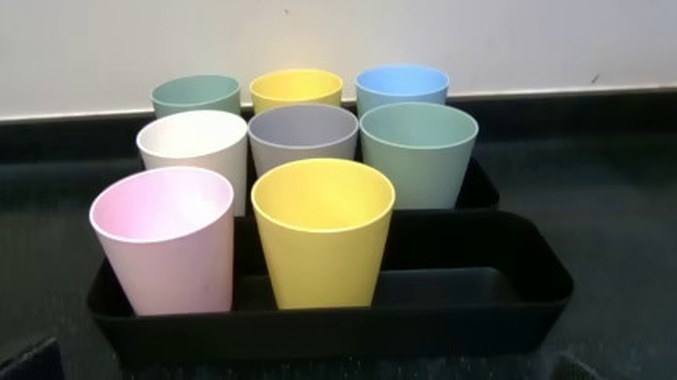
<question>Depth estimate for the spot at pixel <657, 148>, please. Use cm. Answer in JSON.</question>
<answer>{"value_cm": 50.7}</answer>
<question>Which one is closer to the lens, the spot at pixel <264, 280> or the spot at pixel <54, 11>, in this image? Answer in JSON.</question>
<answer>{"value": "spot at pixel <264, 280>"}</answer>
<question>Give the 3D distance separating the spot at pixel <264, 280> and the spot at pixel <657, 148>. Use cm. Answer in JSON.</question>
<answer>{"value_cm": 39.3}</answer>
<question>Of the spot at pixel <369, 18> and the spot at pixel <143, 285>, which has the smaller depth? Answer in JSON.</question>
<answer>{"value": "spot at pixel <143, 285>"}</answer>
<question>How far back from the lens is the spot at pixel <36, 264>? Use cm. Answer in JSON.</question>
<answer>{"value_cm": 35.2}</answer>
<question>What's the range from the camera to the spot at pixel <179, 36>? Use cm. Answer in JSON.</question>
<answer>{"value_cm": 44.4}</answer>
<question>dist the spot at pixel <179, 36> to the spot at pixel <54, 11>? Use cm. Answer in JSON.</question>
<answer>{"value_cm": 11.0}</answer>
